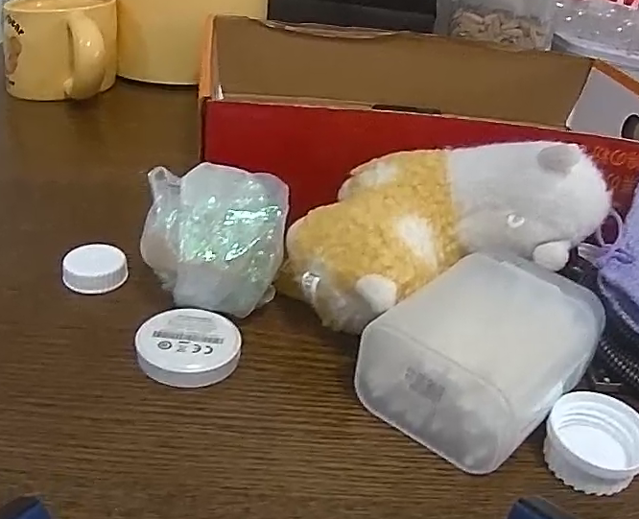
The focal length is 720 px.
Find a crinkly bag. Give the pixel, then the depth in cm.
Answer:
(214, 239), 27.0 cm

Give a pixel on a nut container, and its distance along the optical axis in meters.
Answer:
[497,4], 0.669 meters

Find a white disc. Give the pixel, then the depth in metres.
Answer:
[187, 346], 0.264 metres

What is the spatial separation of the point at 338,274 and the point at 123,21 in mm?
406

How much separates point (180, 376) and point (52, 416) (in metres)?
0.05

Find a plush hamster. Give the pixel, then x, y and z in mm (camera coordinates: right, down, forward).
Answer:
(459, 215), at (57, -19, 291)

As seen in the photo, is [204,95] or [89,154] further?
[89,154]

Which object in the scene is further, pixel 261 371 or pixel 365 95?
pixel 365 95

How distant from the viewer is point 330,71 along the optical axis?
55.1cm

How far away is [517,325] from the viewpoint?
0.25 meters

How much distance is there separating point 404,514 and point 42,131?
1.263 ft

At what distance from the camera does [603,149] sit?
0.36m

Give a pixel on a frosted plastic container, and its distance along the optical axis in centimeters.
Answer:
[478, 359], 22.9 centimeters

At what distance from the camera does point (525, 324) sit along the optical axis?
247mm

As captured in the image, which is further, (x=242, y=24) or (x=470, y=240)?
(x=242, y=24)

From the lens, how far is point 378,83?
56.2 centimetres

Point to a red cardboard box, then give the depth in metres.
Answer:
(325, 136), 0.338 metres

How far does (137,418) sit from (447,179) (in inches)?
6.20

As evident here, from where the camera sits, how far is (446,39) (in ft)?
1.80

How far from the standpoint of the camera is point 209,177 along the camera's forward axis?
0.28 metres

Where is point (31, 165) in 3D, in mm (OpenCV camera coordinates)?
(-181, -62, 425)

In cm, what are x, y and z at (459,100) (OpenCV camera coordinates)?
(11.6, -13.3, 57.7)

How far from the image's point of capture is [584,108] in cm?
57.4
